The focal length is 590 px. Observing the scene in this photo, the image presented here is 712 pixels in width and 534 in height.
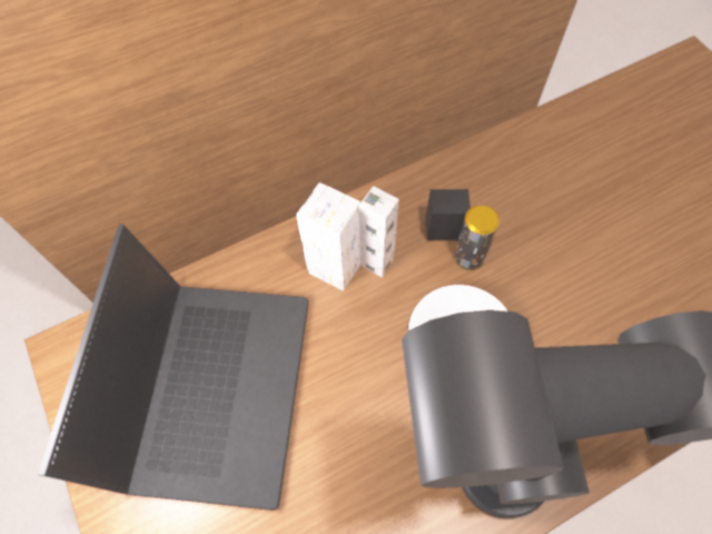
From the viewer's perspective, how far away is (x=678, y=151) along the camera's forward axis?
1.126 metres

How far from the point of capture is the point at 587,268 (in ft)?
3.344

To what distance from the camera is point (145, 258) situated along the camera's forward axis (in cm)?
88.3

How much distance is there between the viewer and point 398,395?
92.6cm

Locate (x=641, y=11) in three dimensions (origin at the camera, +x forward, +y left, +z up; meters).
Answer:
(2.380, -1.156, 1.034)

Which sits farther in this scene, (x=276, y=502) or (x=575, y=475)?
(x=276, y=502)

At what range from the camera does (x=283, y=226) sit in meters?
1.066

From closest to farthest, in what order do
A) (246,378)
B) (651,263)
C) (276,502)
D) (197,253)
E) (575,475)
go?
(575,475)
(276,502)
(246,378)
(651,263)
(197,253)

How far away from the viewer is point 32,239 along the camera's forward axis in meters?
1.286

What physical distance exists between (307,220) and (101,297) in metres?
0.296

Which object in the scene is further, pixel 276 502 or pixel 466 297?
pixel 466 297

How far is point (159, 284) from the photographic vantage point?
93.0cm

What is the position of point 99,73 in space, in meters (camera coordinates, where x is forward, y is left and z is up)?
(1.034, 0.451, 0.340)

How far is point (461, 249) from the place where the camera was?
979 millimetres

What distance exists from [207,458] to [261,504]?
10.6cm

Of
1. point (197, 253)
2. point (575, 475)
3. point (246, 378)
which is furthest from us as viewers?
point (197, 253)

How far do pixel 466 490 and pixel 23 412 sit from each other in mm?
1414

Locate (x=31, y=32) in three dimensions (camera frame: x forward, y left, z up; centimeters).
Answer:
(91.8, 50.6, 36.6)

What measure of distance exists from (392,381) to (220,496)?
12.09 inches

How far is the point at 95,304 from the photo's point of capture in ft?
2.525

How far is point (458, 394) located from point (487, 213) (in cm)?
55.6

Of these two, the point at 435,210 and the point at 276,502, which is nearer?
the point at 276,502

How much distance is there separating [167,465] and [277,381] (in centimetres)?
20.1
